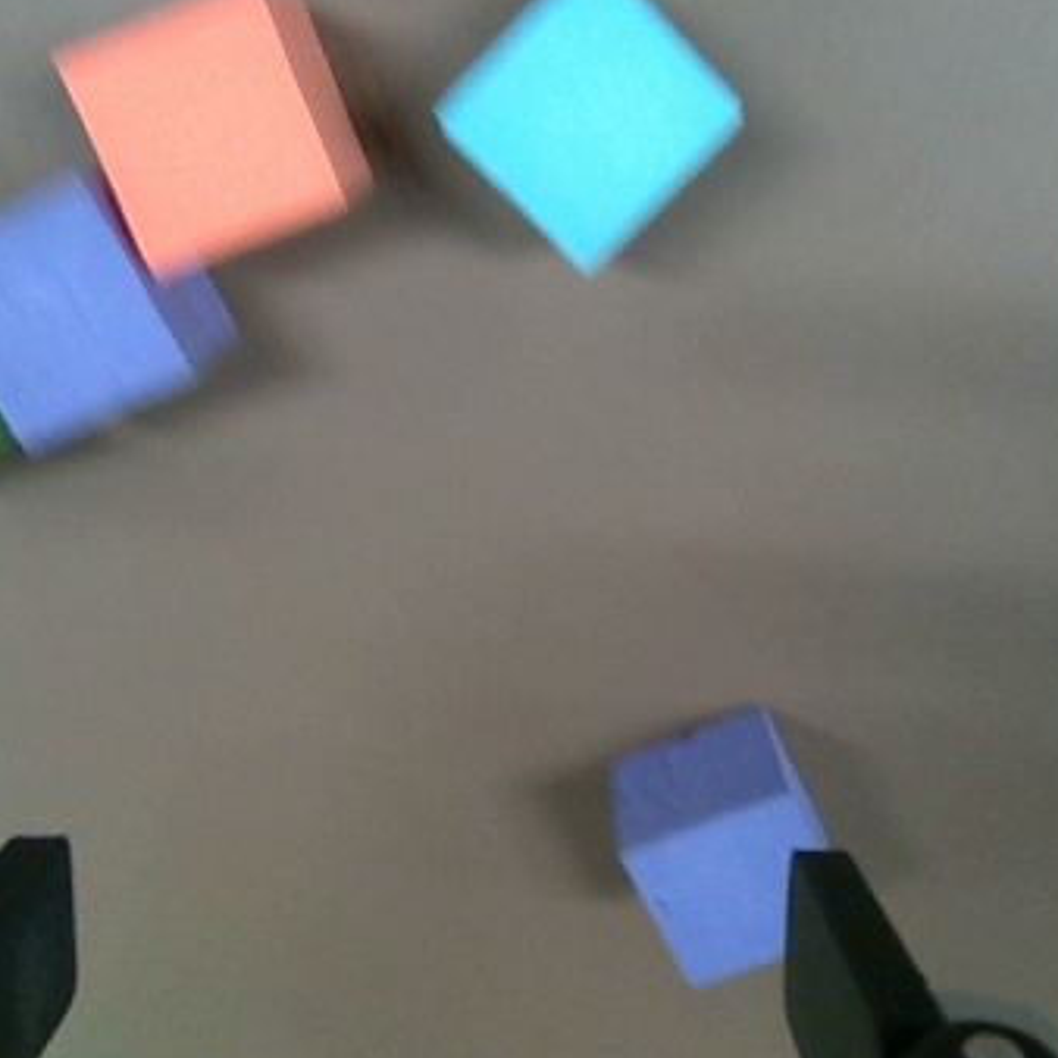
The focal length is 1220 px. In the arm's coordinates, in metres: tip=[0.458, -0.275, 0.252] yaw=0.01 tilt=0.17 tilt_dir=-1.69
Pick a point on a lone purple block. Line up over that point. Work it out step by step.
Lone purple block: pixel (724, 843)
Spot straight below the gripper: (493, 439)
Offset right in the image: about 0.074 m
Offset up in the image: about -0.122 m
Image right, in the arm's axes = (cos(yaw), sin(yaw)) = (cos(0.01), sin(0.01)) = (1.000, 0.010)
Image up, in the arm's axes = (-sin(yaw), cos(yaw)) = (-0.010, 1.000)
Move = offset right * image right + offset up * image up = 0.074 * (1.000, 0.010) + (-0.122) * (-0.010, 1.000) = (0.075, -0.121) m
New position = tip + move = (0.458, -0.275) + (0.075, -0.121) = (0.533, -0.396) m
Distance to move = sqrt(0.075^2 + (-0.121)^2) = 0.142 m
Lined up before the move (within 0.02 m)? 0.142 >= 0.02, so no
